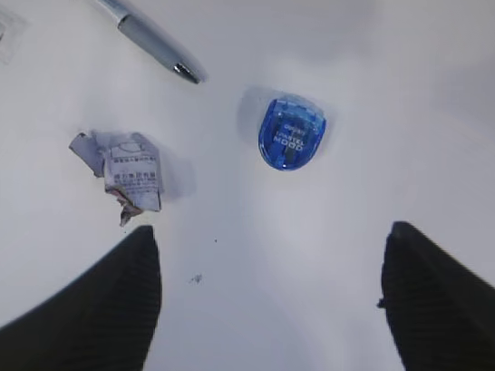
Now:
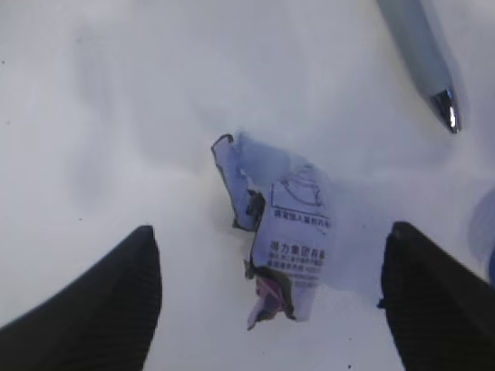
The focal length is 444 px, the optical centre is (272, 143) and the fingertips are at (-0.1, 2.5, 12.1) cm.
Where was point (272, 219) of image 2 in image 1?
[113, 164]
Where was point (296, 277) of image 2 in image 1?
[137, 188]
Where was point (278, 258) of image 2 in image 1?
[121, 182]
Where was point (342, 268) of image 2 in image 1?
[178, 182]
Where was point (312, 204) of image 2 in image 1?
[138, 151]
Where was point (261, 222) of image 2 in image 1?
[105, 167]
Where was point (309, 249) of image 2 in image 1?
[141, 173]
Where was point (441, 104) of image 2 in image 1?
[181, 71]
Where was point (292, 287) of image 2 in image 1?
[130, 191]
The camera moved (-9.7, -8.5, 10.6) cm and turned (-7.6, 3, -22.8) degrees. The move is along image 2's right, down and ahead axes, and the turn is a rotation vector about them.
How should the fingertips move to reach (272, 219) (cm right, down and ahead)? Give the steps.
Match in image 1: (113, 164)
Lens distortion: small
With the camera's turn undone = (113, 164) rotated by (7.6, -3, 22.8) degrees = (101, 36)
Shift in y = 36 - 219 = -183 px
Pixels from centre = 36 - 143 = -107 px
Depth = (focal length * move down - pixels from centre * move ahead) / shift = (444 * (-8.5) - (-107) * 10.6) / (-183) = (-3774 - (-1134.2)) / (-183) = -2639.8 / (-183) = 14.4 cm
Right of the camera = (x - centre x) * depth / focal length = (272 - 272) * 14.4 / 444 = 0.0 cm
Down from the camera = (y - centre y) * depth / focal length = (219 - 143) * 14.4 / 444 = 2.5 cm
From the fingertips = (right, down, depth) - fingertips = (0.0, 2.5, 14.4) - (-0.1, 2.5, 12.1) = (0.1, 0.0, 2.3) cm
Between the fingers? no
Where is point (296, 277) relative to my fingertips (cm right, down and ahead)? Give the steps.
Match in image 1: (137, 188)
Lens distortion: small
With the camera's turn undone = (137, 188) rotated by (7.6, -3, 22.8) degrees = (116, 69)
Shift in y = 69 - 277 = -208 px
Pixels from centre = 69 - 143 = -74 px
Depth = (focal length * move down - pixels from centre * move ahead) / shift = (444 * (-8.5) - (-74) * 10.6) / (-208) = (-3774 - (-784.4)) / (-208) = -2989.6 / (-208) = 14.4 cm
Right of the camera = (x - centre x) * depth / focal length = (296 - 272) * 14.4 / 444 = 0.8 cm
Down from the camera = (y - centre y) * depth / focal length = (277 - 143) * 14.4 / 444 = 4.3 cm
From the fingertips = (right, down, depth) - fingertips = (0.8, 4.3, 14.4) - (-0.1, 2.5, 12.1) = (0.9, 1.8, 2.3) cm
Between the fingers? no
